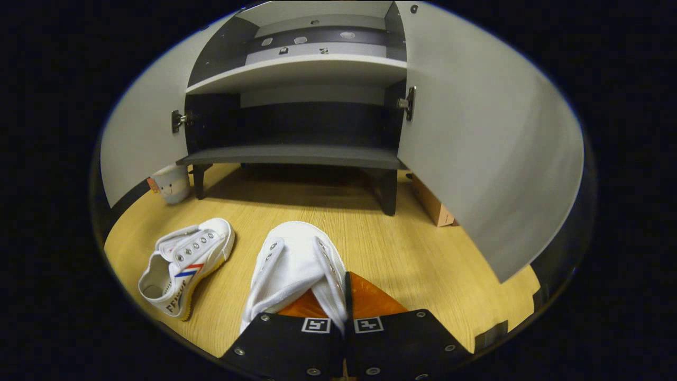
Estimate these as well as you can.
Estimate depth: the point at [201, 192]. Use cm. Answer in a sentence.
From where the picture was taken, the point at [201, 192] is about 33 centimeters away.
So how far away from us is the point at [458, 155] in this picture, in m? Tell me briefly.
The point at [458, 155] sits 0.12 meters from the camera.
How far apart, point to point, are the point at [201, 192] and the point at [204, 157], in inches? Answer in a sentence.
The direct distance between the point at [201, 192] and the point at [204, 157] works out to 5 inches.
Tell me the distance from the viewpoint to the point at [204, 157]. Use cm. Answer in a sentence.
Along the camera's viewing axis, the point at [204, 157] is 26 centimeters out.
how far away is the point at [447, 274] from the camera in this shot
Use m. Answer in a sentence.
Along the camera's viewing axis, the point at [447, 274] is 0.19 meters out.
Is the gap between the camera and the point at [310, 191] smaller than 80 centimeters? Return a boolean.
True
